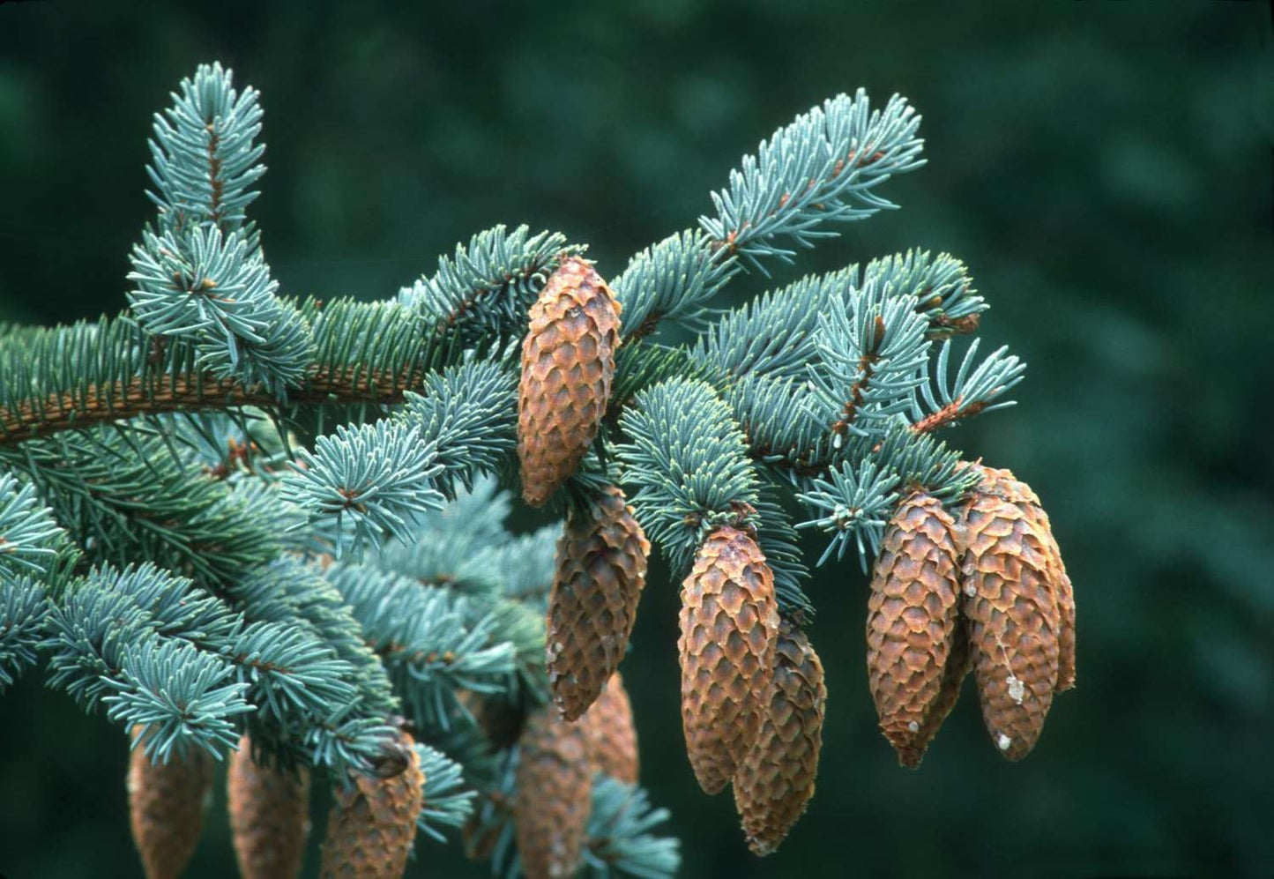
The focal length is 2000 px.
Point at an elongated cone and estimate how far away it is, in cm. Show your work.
Position in the image: (1009, 622)
Endpoints: (994, 495), (1022, 757)
Apparent span = sqrt((1022 - 994)**2 + (757 - 495)**2) = 263 px
Actual span ~ 7.1 cm
Depth = focal length * actual span / apparent span = 2000 * 7.1 / 263 = 54.0 cm
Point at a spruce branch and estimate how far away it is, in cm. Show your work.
Position in the image: (815, 176)
Endpoints: (715, 240), (913, 112)
Apparent span = sqrt((913 - 715)**2 + (240 - 112)**2) = 236 px
Actual span ~ 7.6 cm
Depth = focal length * actual span / apparent span = 2000 * 7.6 / 236 = 64.4 cm
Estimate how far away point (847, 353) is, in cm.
55.7
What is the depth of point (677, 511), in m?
0.56
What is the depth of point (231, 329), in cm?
60.0
